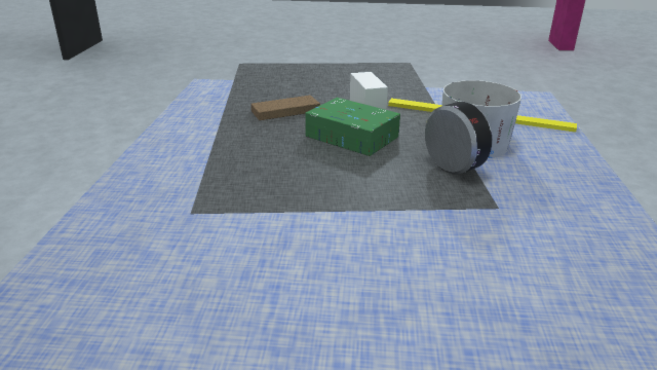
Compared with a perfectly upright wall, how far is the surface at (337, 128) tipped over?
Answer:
0 deg
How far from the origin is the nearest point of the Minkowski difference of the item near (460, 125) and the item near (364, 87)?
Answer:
5.1 in
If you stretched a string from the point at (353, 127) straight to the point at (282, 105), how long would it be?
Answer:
6.6 in
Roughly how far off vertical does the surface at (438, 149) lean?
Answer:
0 deg
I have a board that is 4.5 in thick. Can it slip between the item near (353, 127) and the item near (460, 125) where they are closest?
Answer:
no
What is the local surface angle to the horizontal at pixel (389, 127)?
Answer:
89 deg
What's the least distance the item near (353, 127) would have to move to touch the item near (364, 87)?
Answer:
0.7 in
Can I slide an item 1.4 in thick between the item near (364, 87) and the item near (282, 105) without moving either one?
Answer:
yes
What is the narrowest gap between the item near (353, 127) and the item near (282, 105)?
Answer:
1.7 in
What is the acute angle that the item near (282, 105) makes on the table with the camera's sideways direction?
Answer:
24 deg
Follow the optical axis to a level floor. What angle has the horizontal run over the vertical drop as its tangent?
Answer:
61 deg
